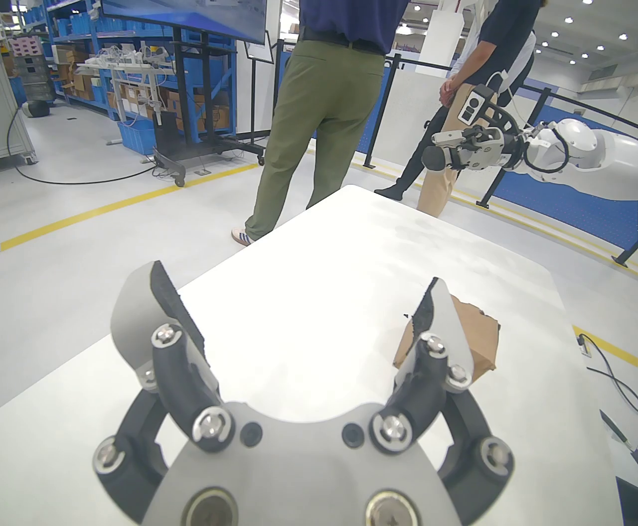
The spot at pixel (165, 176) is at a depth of 202.0 cm.
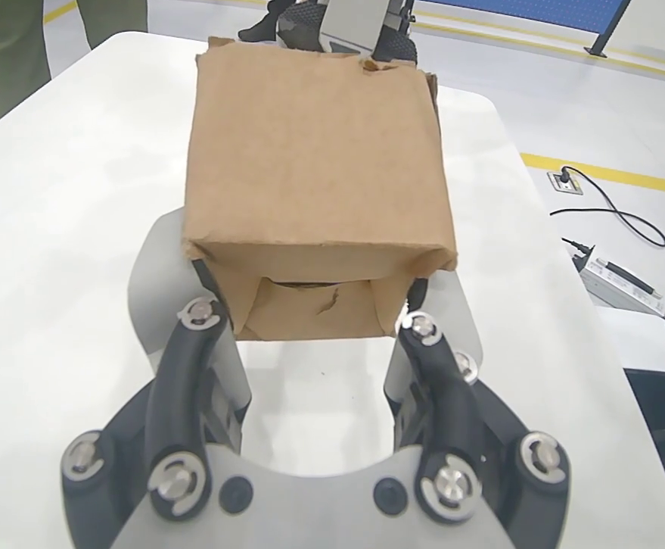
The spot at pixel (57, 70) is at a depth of 156.0 cm.
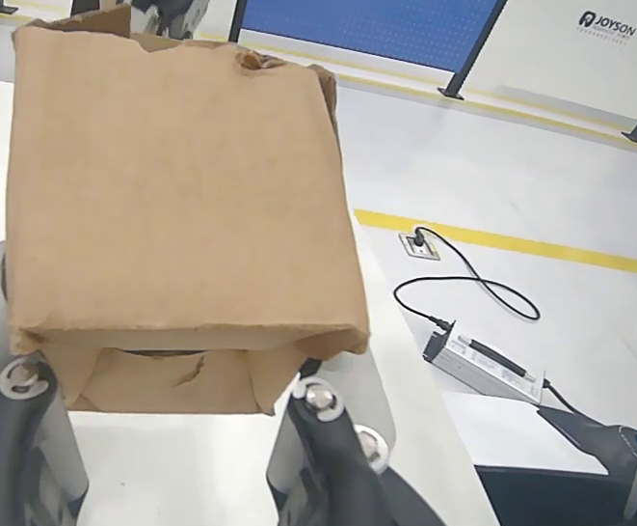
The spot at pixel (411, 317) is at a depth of 150.6 cm.
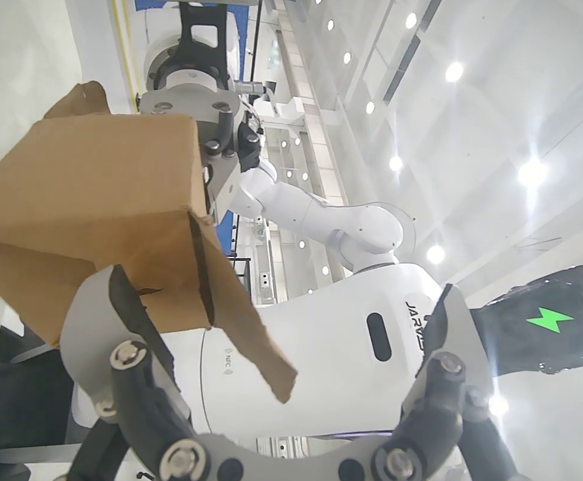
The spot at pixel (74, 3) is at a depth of 168.6 cm.
